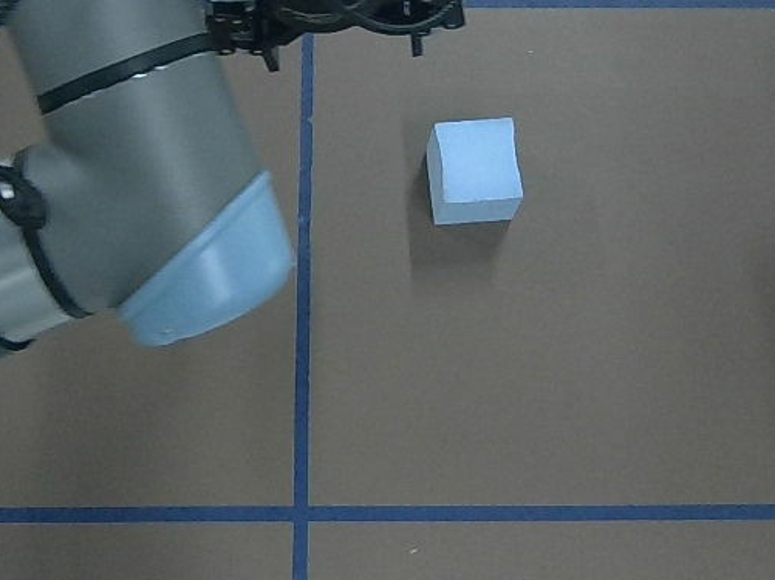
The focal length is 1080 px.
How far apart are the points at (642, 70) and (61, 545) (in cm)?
57.2
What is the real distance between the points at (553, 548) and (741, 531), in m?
0.133
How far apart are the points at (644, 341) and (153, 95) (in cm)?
51.6
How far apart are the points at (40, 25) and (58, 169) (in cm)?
5.6
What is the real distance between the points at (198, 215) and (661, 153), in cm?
53.9
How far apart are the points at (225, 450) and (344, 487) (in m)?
0.089
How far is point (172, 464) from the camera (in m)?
0.765
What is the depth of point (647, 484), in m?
0.767
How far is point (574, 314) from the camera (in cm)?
81.2
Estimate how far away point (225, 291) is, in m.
0.419
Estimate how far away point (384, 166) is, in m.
0.853
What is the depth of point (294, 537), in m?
0.755
